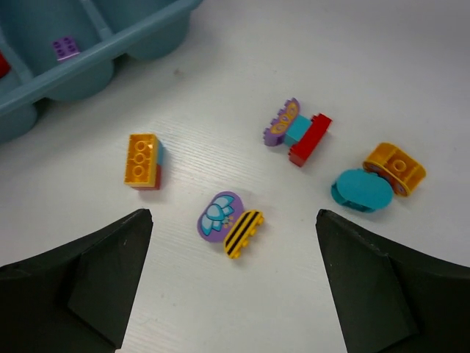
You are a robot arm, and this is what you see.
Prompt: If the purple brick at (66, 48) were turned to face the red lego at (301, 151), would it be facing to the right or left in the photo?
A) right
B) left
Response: A

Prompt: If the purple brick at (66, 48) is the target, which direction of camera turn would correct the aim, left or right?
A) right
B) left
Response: B

